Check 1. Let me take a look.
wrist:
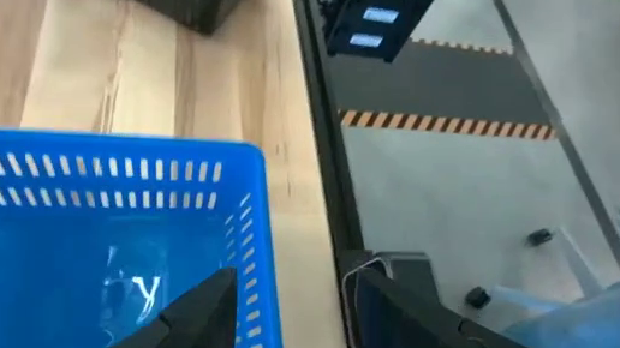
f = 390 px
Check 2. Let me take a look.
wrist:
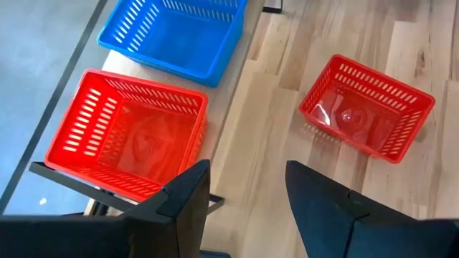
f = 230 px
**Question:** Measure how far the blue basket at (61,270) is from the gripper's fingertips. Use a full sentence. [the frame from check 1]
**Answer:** The distance separating the blue basket at (61,270) from the fingertips is 5.9 in.

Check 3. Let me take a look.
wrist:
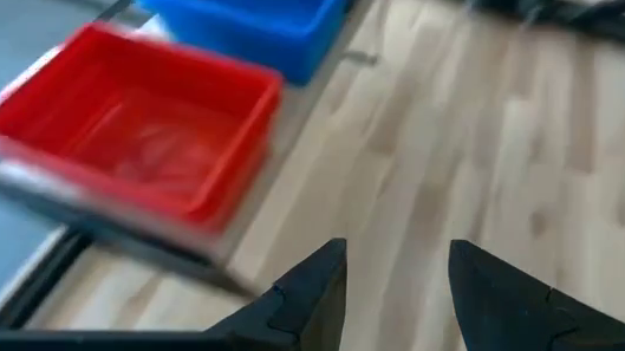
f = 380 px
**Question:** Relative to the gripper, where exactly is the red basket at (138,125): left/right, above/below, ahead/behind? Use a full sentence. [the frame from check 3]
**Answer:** The gripper-frame move from the fingertips to the red basket at (138,125) is 8.0 in left, 0.0 in up and 8.6 in forward.

